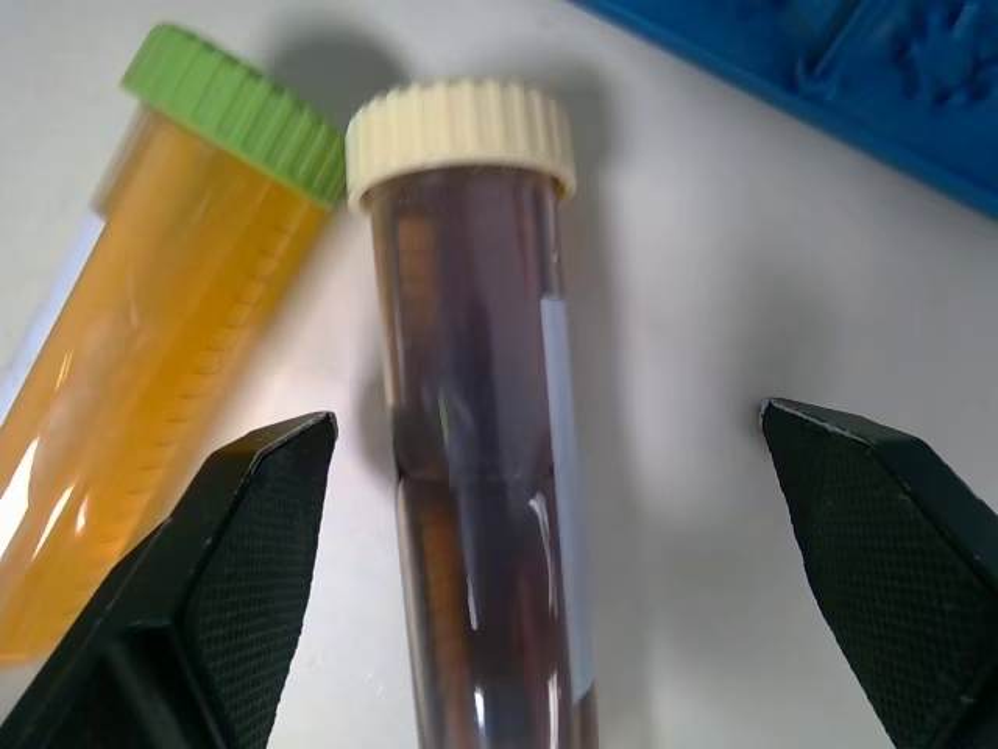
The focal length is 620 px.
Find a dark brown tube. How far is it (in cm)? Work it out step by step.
Location: (476, 470)
Opposite edges: (391, 418), (573, 411)
Size in pixels = √((573 − 391)² + (418 − 411)²) = 182 px
Physical size ≈ 2.7 cm
Depth = focal length × physical size ÷ size in pixels = 620 × 2.7 ÷ 182 = 9.2 cm
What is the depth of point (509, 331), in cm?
8.8
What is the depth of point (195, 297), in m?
0.097
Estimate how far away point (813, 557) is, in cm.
8.6
